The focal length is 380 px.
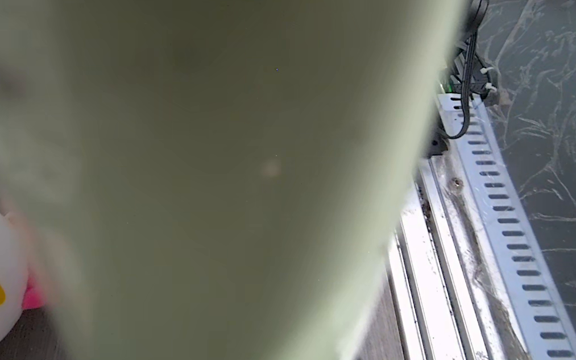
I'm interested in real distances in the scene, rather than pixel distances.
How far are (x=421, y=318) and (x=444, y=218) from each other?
9.0 centimetres

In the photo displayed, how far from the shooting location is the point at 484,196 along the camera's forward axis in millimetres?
399

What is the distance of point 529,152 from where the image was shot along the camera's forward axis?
42.4 centimetres

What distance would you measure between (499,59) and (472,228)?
20.8 cm

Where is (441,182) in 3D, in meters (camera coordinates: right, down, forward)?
(0.143, -0.001, 0.402)

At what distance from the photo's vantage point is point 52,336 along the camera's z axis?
307 mm

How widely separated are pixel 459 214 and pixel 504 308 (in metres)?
0.077

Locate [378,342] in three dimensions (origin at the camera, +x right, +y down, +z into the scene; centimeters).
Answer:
(6.8, 11.8, 33.5)

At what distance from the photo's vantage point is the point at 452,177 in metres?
0.405

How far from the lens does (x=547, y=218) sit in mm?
393

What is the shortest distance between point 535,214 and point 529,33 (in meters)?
0.226

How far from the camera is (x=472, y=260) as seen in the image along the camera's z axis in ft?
1.220

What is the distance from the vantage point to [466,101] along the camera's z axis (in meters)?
0.437

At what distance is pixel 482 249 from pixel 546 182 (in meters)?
0.096

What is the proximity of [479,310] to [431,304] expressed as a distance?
36mm

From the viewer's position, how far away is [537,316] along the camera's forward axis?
0.356 m

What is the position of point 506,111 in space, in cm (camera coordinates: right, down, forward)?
(22.4, -7.0, 44.4)

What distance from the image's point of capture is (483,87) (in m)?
0.456
